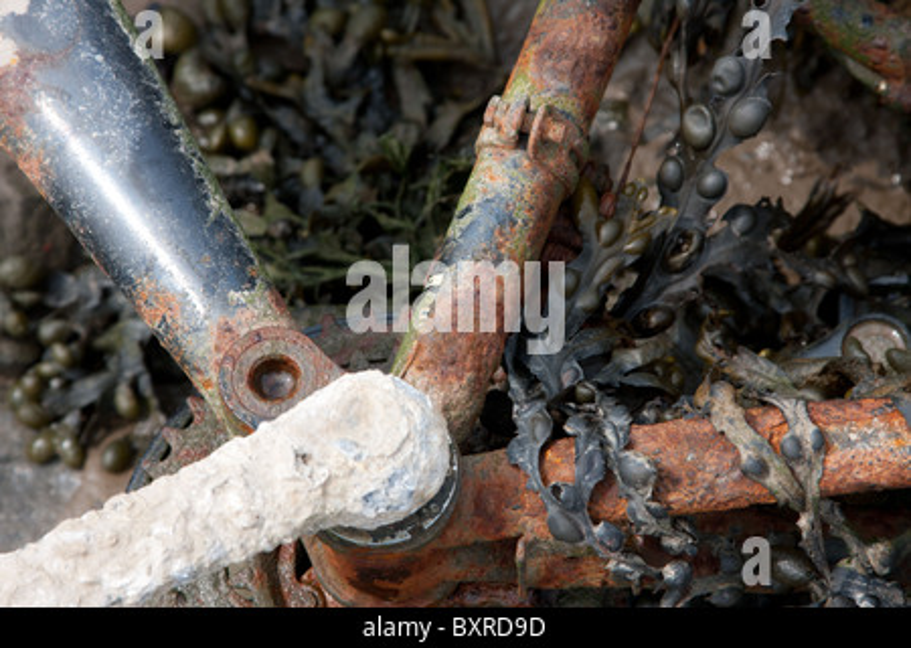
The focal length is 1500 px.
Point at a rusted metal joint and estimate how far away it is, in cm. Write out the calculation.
Pixel: (270, 373)
Edges: (223, 397), (316, 349)
Span in pixels = √((316 - 223)² + (397 - 349)²) = 105 px
Actual span ≈ 3.0 cm
Depth = focal length × actual span / span in pixels = 1500 × 3.0 / 105 = 42.9 cm
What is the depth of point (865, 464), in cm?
44.0
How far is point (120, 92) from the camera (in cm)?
45.6
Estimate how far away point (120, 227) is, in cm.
45.2
